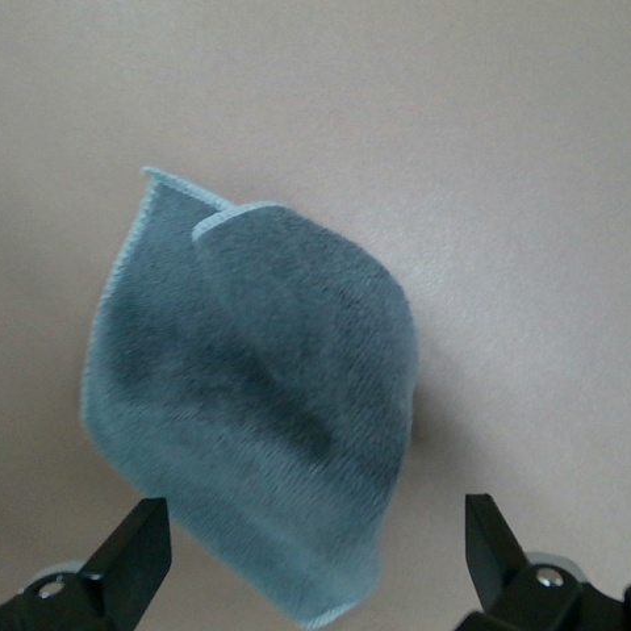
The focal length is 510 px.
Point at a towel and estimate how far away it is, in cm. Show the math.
Location: (251, 367)
Opposite edges: (207, 548), (302, 217)
Span in pixels = √((302 - 207)² + (548 - 217)²) = 344 px
Real span ≈ 15.4 cm
Distance from the camera = focal length × real span / span in pixels = 510 × 15.4 / 344 = 22.8 cm
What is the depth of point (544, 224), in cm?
23.2
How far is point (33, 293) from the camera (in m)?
0.245
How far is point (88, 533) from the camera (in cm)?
24.6
